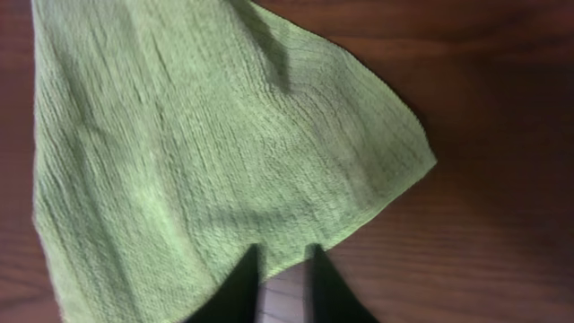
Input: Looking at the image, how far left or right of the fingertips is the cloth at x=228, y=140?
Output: Left: 4.1 cm.
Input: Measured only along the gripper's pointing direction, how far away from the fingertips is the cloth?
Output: ~12.3 cm.
